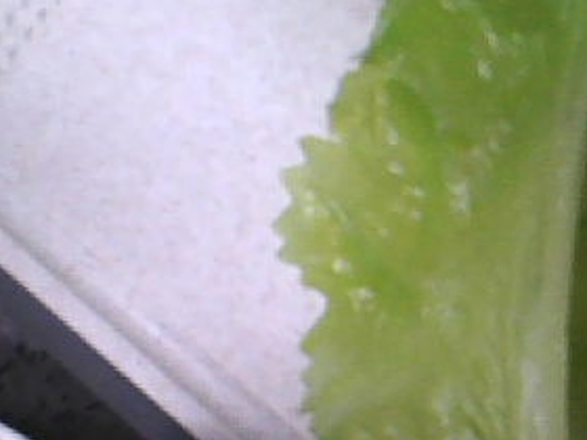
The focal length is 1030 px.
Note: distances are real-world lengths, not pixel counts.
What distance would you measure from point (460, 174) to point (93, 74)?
0.06 metres

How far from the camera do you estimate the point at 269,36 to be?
0.15 metres

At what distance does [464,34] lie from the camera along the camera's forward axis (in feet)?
0.43

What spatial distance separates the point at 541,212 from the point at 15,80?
80mm

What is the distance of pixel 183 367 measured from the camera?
0.15 meters

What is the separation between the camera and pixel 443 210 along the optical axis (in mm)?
124

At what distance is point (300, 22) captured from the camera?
0.15 m

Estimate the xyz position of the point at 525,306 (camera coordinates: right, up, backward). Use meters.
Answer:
(0.026, -0.010, -0.115)

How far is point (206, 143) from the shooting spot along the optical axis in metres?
0.15

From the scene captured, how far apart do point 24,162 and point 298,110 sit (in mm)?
41

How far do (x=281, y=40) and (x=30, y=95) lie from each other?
0.123ft

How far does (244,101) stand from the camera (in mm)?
148

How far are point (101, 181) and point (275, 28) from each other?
33 millimetres

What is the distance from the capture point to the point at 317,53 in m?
0.15

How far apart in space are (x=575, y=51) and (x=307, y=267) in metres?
0.04

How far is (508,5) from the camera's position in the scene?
0.415 ft

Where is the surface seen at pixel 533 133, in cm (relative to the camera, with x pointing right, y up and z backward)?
(2.8, 1.0, -12.1)

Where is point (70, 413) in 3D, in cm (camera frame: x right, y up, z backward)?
(-3.3, -2.9, -15.4)
